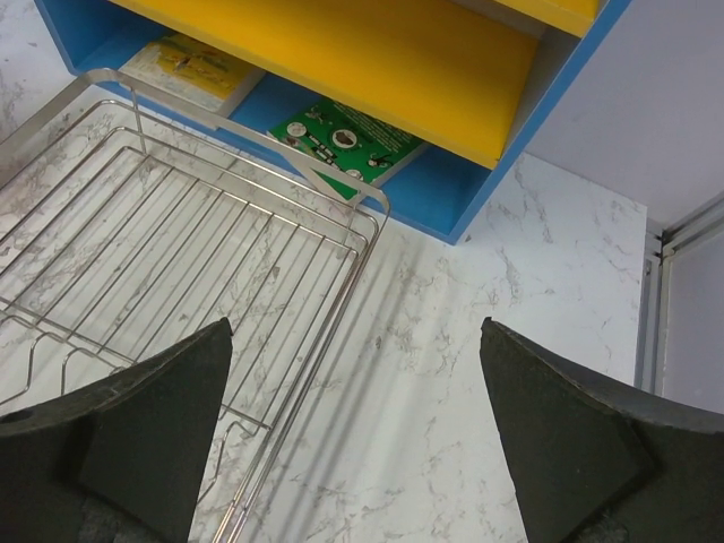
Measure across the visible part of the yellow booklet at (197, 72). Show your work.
Actual span ≈ 13.3 cm
Opposite edges: (142, 48), (246, 94)
Apparent span = √((246 - 142)² + (94 - 48)²) = 114 px
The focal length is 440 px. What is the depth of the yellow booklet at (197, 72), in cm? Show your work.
Distance from the camera = focal length × actual span / apparent span = 440 × 13.3 / 114 = 51.3 cm
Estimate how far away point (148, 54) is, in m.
0.52
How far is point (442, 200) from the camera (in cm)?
52.8
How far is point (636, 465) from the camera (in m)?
0.07
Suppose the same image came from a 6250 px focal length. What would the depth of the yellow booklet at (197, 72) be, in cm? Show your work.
Distance from the camera = focal length × actual span / apparent span = 6250 × 13.3 / 114 = 729.2 cm
